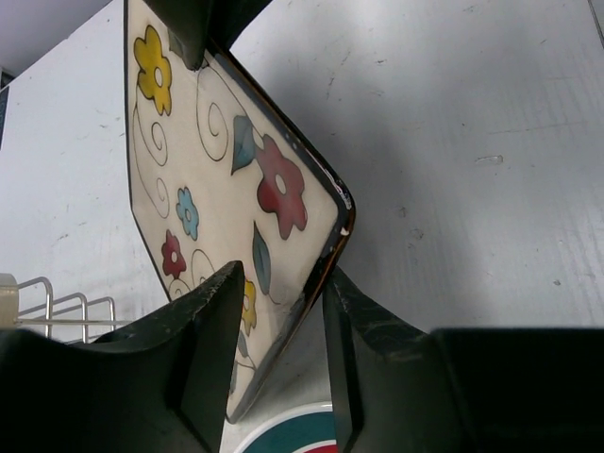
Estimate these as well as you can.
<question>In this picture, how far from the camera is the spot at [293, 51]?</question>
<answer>275 millimetres</answer>
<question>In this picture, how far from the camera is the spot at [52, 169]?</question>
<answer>438 millimetres</answer>
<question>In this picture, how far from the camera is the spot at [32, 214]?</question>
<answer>446 millimetres</answer>
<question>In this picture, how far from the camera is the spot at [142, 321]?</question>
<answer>87 millimetres</answer>
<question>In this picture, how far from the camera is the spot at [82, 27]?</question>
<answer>462 millimetres</answer>
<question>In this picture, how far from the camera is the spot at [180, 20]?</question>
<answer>112 millimetres</answer>
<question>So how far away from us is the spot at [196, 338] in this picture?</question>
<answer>83 millimetres</answer>
